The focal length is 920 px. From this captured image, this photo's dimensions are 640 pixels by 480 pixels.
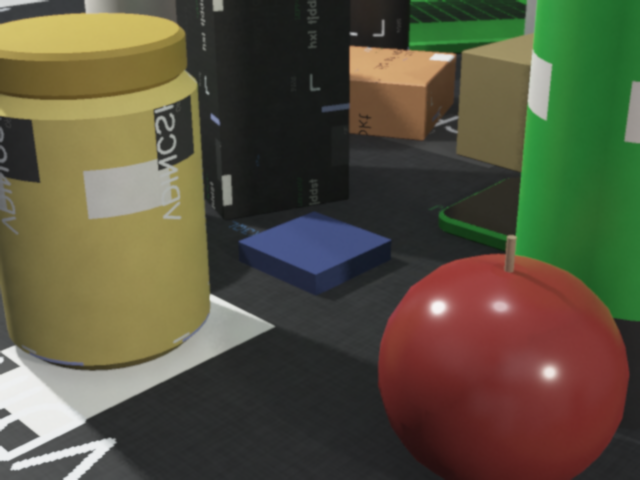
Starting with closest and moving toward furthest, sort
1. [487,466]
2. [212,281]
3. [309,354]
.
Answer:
[487,466] → [309,354] → [212,281]

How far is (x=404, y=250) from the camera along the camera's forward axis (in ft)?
1.405

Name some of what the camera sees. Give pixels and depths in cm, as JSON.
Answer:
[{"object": "jar", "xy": [100, 190], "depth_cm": 30.1}]

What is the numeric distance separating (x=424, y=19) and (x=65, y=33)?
0.606 metres

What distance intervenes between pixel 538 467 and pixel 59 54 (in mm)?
187

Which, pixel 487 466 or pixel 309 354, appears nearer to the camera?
pixel 487 466

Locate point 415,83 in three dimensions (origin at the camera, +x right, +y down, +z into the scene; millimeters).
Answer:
(59, -96, 566)

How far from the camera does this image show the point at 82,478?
27.9cm

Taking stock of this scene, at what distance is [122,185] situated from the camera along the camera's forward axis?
0.994ft

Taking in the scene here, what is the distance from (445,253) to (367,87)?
0.601 ft

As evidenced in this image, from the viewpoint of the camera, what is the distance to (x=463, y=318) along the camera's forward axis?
0.245m

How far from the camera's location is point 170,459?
0.943ft

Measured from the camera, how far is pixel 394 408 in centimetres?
25.9

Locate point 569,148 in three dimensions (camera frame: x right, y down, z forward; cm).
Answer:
(7.5, -2.7, 27.7)

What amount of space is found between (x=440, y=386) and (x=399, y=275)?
16.3 centimetres

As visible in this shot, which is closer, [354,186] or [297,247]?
[297,247]

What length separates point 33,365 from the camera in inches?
13.31

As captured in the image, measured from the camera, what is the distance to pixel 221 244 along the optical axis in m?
0.435
